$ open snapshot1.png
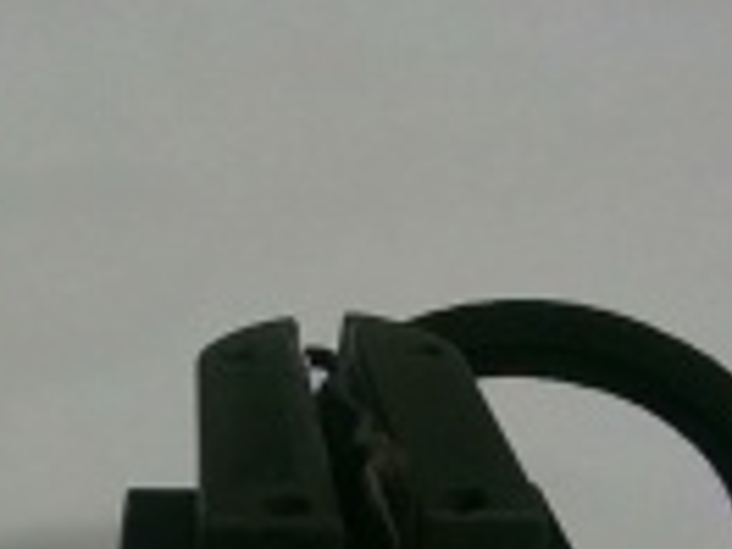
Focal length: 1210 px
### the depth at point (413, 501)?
80 mm or so.

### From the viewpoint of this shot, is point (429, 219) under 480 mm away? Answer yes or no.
Yes

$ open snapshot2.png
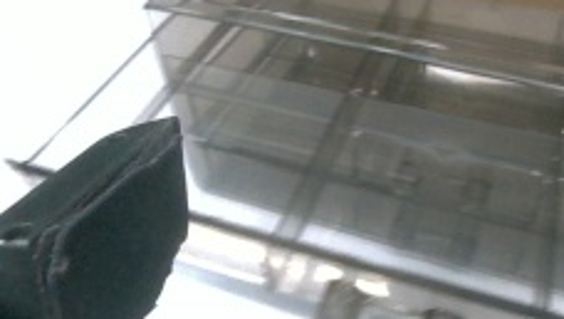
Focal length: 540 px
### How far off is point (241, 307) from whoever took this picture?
Looks like 230 mm.

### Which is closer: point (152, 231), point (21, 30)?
Looks like point (152, 231).

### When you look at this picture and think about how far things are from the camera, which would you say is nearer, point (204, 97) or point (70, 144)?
point (70, 144)

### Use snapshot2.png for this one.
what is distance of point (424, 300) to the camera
126 mm, roughly.

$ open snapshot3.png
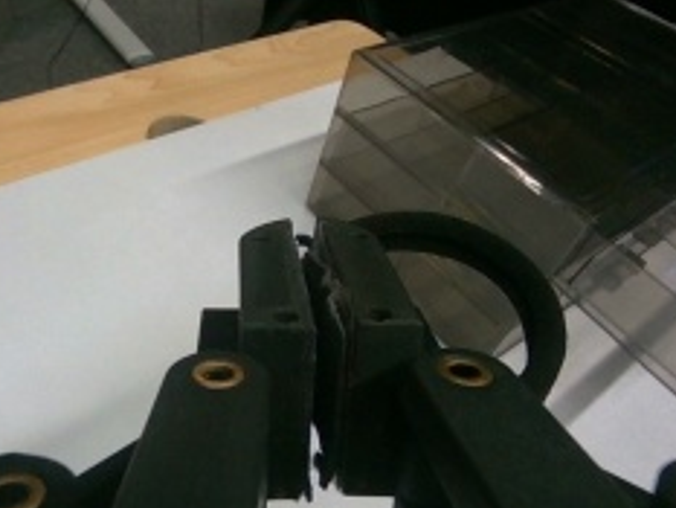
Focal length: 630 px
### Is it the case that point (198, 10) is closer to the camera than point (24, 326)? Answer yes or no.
No

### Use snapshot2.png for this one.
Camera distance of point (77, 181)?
I'd estimate 73 mm.

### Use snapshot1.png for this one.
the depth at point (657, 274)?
Estimated at 293 mm.

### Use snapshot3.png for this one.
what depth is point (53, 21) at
About 1567 mm.

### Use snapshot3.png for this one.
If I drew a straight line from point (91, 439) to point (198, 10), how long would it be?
About 1764 mm, straight-line.

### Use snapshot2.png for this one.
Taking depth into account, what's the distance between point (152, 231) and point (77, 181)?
About 14 mm.

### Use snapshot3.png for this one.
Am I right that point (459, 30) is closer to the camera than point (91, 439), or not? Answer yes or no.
No

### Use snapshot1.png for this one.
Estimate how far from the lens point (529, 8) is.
Approximately 354 mm.

